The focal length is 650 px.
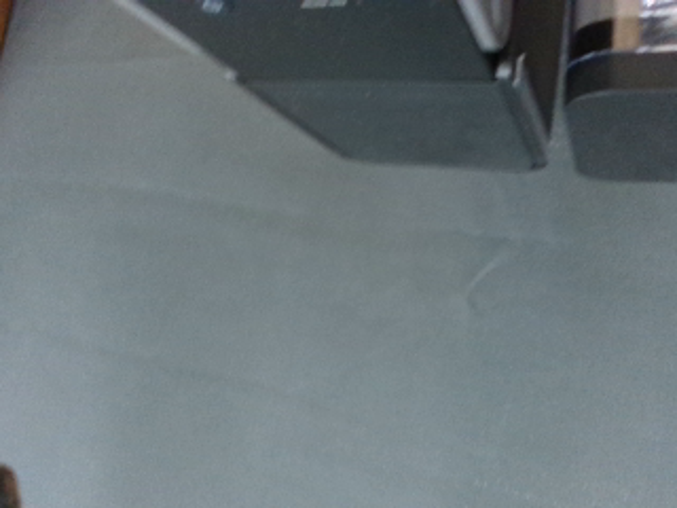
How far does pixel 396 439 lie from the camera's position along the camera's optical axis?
0.452m

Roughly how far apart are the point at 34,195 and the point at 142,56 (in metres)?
0.173

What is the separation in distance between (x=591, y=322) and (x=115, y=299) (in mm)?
391

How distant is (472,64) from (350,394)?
1.000ft

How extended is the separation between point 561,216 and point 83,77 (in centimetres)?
47.6

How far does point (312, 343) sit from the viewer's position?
0.496 metres

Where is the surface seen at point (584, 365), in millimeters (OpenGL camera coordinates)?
(150, -71, -414)

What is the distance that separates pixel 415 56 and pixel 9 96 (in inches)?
23.70

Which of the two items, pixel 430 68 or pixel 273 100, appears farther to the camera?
pixel 273 100

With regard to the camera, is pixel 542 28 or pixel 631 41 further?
pixel 542 28

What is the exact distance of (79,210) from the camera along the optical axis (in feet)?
1.991

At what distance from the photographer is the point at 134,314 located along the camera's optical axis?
56.0cm

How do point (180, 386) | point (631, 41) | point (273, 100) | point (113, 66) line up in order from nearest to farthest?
point (631, 41)
point (273, 100)
point (180, 386)
point (113, 66)

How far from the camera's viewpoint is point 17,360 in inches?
23.71

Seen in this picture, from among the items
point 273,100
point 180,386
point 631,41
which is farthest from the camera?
point 180,386

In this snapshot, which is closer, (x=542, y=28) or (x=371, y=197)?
(x=542, y=28)

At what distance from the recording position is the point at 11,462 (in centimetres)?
57.9

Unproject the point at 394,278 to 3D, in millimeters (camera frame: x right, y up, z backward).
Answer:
(33, -18, -474)

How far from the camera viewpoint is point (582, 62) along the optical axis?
0.236 meters

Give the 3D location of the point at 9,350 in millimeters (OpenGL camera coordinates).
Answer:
(-317, -90, -609)

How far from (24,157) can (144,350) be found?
10.10 inches

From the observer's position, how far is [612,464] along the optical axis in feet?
1.307

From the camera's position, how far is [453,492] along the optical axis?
430mm
